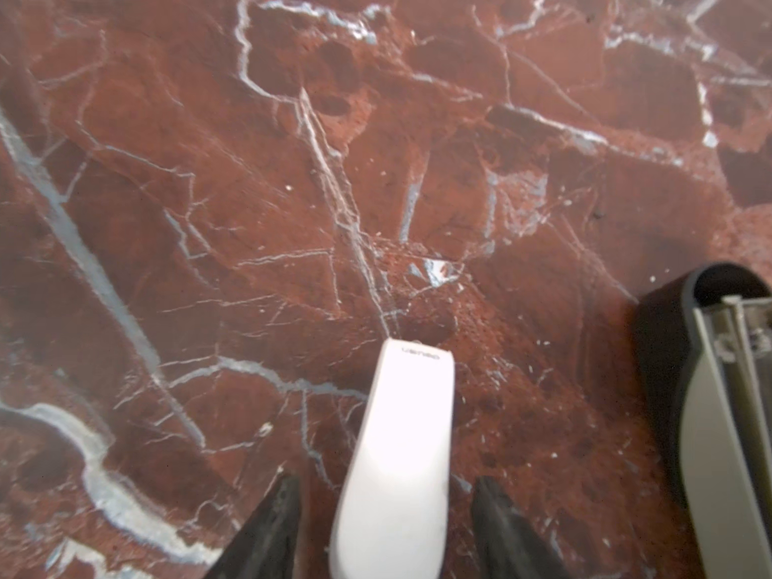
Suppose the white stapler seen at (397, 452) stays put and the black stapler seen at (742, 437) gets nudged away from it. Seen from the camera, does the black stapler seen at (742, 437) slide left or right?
Right.
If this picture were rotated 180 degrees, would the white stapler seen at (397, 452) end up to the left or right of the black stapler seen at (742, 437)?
Right.
